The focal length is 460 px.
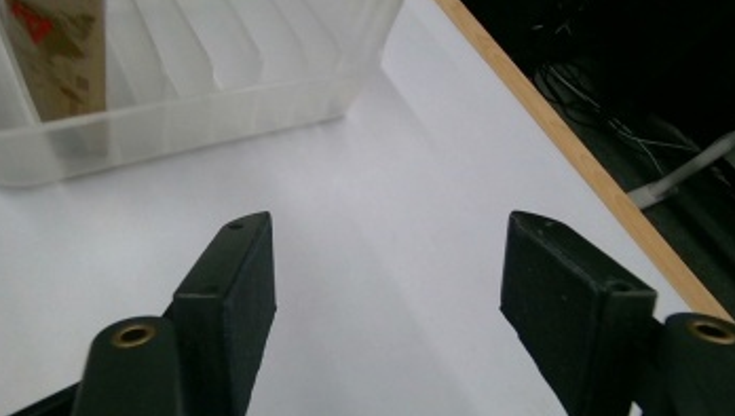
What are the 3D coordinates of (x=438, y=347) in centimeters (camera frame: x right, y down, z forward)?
(3.9, 7.7, 25.6)

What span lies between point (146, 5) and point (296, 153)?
153 millimetres

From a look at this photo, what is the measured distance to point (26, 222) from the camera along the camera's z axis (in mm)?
208

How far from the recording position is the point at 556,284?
0.08m

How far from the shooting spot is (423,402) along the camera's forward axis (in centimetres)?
23.6

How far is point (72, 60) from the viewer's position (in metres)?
0.17

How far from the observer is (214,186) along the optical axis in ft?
0.83

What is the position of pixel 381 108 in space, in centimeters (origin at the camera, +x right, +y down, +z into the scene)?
(1.0, -7.2, 33.6)

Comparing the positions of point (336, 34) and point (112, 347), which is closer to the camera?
point (112, 347)

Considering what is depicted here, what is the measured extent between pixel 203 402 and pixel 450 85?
35.1 centimetres

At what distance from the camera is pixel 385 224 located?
11.20 inches

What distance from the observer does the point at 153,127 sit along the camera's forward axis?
218mm

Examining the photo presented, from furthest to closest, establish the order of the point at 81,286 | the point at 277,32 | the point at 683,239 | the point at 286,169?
the point at 683,239, the point at 277,32, the point at 286,169, the point at 81,286

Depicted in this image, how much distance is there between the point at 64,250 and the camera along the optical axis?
20.8 centimetres

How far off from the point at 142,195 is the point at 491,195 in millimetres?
228

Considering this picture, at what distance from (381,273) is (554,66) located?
181.2 cm

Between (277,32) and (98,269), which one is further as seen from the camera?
(277,32)

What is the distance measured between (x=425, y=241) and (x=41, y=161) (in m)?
0.21

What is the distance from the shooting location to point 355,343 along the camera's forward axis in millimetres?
238

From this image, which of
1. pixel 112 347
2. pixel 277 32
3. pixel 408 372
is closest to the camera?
pixel 112 347

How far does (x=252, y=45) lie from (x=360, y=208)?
14.3 centimetres

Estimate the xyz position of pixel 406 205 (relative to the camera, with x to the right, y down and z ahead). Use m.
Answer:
(0.025, -0.001, 0.299)

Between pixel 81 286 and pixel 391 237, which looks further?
pixel 391 237
